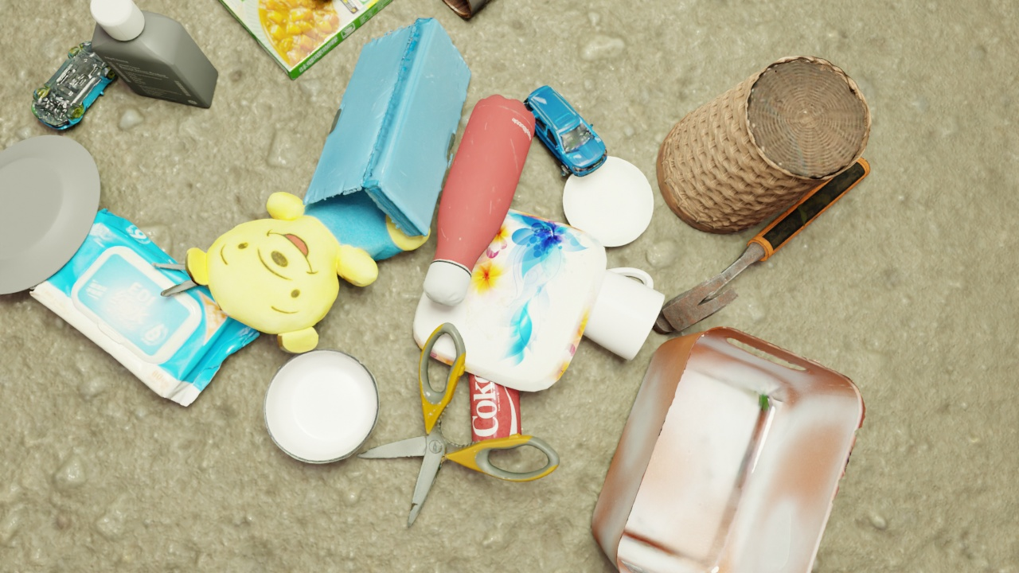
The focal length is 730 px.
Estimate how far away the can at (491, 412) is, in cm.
78.3
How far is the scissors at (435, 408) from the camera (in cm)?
75.2
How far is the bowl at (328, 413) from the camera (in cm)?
76.0
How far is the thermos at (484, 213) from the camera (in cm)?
76.9
